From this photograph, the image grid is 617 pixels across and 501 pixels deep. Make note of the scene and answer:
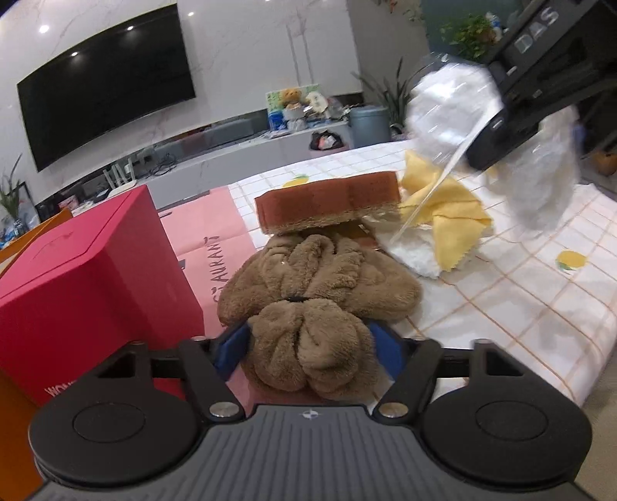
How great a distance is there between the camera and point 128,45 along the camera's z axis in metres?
1.05

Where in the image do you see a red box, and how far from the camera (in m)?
(89,277), 0.087 m

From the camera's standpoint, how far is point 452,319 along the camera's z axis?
0.16 m

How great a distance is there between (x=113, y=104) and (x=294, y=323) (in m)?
1.82

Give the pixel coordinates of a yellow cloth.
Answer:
(443, 204)

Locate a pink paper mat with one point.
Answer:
(216, 235)

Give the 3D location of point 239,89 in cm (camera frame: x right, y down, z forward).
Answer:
(-44.3, -104.9, 153.5)

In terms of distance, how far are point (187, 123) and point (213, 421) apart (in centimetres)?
185.0

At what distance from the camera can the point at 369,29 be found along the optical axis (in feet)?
5.21

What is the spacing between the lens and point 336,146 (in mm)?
1337

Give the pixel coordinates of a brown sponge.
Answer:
(327,202)

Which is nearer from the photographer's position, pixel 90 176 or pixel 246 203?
pixel 246 203

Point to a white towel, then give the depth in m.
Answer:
(416, 258), 0.206 m

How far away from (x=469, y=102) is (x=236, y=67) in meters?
1.82

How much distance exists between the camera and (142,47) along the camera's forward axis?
109.9 centimetres

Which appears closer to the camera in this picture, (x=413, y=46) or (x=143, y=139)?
(x=143, y=139)

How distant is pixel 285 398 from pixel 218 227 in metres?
0.25

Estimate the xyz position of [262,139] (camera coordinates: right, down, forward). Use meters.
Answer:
(-0.285, -0.703, 1.595)

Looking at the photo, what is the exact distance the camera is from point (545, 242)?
0.20 meters

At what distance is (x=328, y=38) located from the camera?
5.076 feet

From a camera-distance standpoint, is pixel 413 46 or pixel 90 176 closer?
pixel 90 176

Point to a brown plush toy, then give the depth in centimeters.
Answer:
(320, 293), 13.4 centimeters

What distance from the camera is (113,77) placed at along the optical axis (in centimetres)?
111.6
